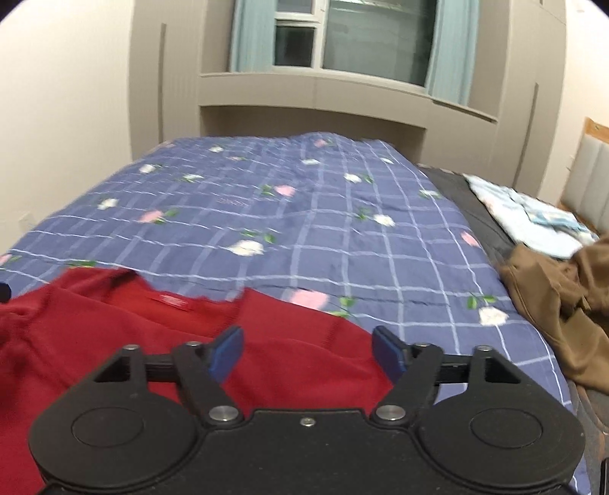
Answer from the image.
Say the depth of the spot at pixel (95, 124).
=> 117 centimetres.
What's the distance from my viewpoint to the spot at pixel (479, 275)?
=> 39 centimetres.
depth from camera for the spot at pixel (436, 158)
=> 154 centimetres.
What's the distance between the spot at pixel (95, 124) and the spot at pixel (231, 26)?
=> 120 centimetres.
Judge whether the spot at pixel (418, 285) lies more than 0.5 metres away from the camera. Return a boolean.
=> False
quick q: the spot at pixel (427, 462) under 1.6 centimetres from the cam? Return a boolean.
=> False
